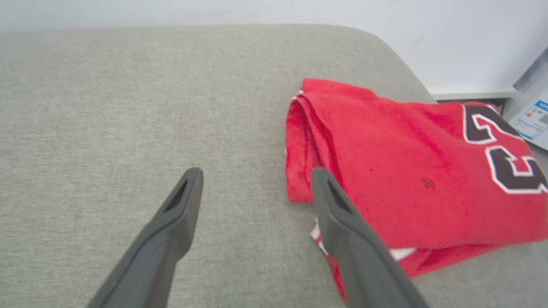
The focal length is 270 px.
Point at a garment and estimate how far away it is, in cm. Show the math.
Pixel: (429, 162)
Opposite edges: (286, 165), (547, 205)
Span in the image = sqrt((547 - 286)**2 + (205 - 165)**2) = 264 px
True span ~ 19.5 cm
Distance = focal length * true span / span in the image = 270 * 19.5 / 264 = 19.9 cm
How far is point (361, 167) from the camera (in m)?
0.18
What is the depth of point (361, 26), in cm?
57.7
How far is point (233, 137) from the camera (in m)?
0.24
